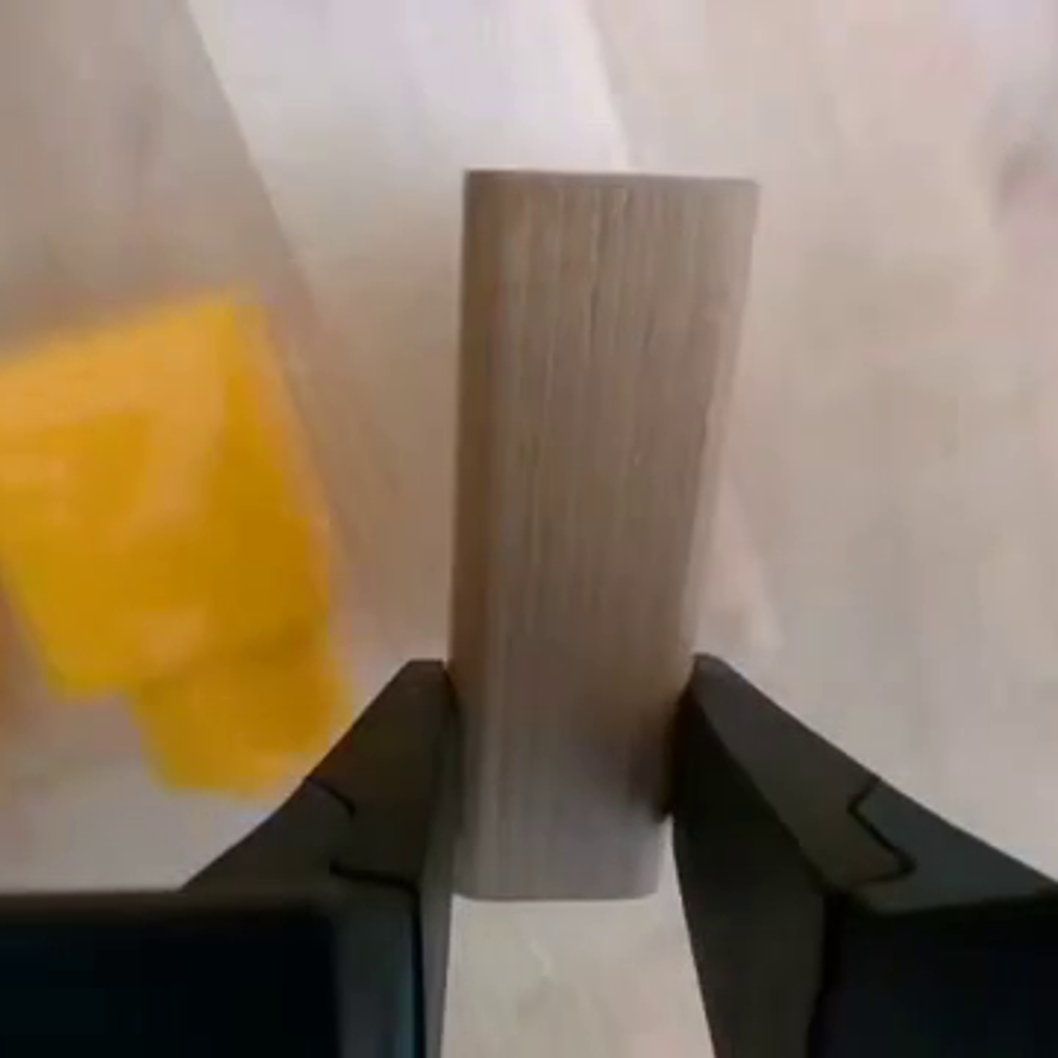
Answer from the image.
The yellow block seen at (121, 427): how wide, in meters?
It's about 0.032 m across.
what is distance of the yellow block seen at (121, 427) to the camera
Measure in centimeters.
About 9.8 cm from the camera.
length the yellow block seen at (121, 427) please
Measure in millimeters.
I make the yellow block seen at (121, 427) about 55 mm.
